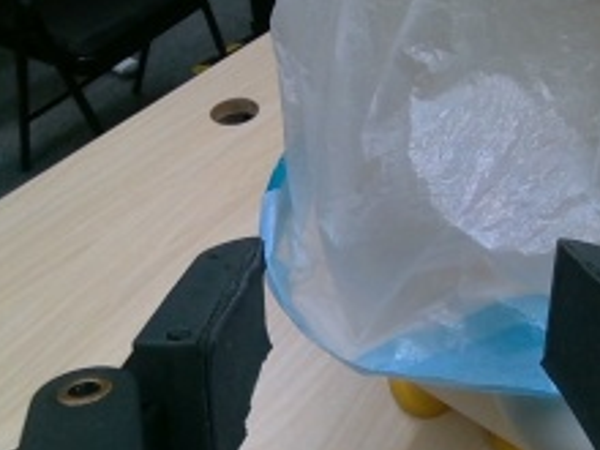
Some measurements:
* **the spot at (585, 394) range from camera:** 0.09 metres
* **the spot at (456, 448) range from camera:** 0.33 metres
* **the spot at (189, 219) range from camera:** 0.50 metres
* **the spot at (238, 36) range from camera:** 2.03 metres
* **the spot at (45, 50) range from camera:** 1.25 metres
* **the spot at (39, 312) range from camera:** 0.44 metres
